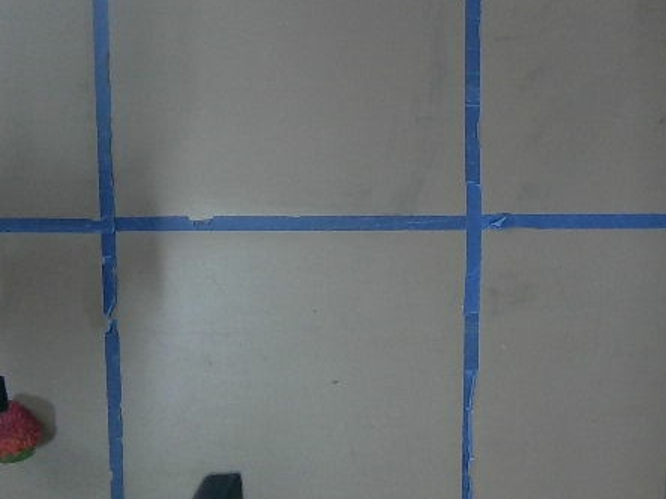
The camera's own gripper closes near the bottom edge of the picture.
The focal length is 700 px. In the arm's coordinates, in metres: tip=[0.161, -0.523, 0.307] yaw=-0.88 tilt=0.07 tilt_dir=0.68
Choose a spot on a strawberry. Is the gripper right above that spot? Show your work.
Strawberry: at (14, 435)
Spot straight below the gripper: (421, 308)
Offset right in the image: about -0.267 m
Offset up in the image: about -0.076 m
Image right, in the arm's axes = (cos(yaw), sin(yaw)) = (cos(-0.88), sin(-0.88)) = (0.637, -0.771)
Image up, in the arm's axes = (-sin(yaw), cos(yaw)) = (0.771, 0.637)
Move = offset right * image right + offset up * image up = -0.267 * (0.637, -0.771) + (-0.076) * (0.771, 0.637) = (-0.229, 0.157) m
Goal = tip + move = (0.161, -0.523) + (-0.229, 0.157) = (-0.068, -0.366) m
Length of the move = sqrt((-0.229)^2 + 0.157^2) = 0.278 m
Lined up (within 0.02 m)? 0.278 >= 0.02, so no
